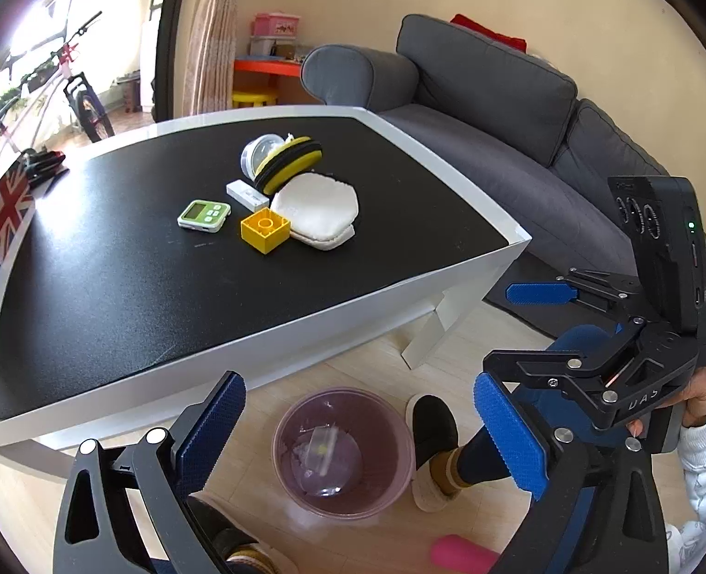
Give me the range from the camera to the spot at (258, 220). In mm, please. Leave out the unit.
239
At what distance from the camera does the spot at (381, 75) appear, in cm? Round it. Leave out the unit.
62
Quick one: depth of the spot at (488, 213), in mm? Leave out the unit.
394
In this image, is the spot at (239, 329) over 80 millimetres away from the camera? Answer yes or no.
Yes.
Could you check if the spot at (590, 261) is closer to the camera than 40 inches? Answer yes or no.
Yes.
